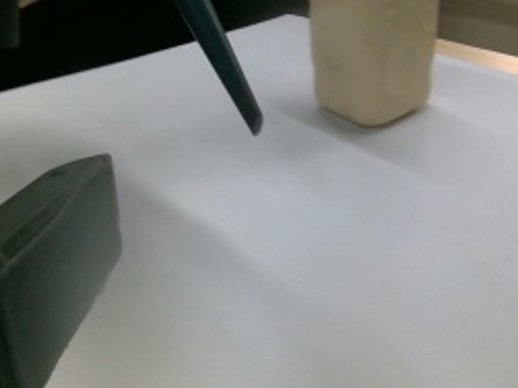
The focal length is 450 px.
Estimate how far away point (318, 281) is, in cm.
22.9
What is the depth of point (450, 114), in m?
0.372
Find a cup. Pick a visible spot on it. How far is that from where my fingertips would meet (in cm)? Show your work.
Where the fingertips would meet: pixel (329, 165), depth: about 11.2 cm
Cup: pixel (372, 1), depth: about 30.4 cm
Forward = object depth - fingertip depth = 30.4 - 11.2 = 19.2 cm
Right of the fingertips: about 4.4 cm
Down from the fingertips: about -10.1 cm
Total distance = sqrt(forward^2 + right^2 + down^2) = sqrt(19.2^2 + 4.4^2 + (-10.1)^2) = 22.1 cm
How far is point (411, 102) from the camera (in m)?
0.364
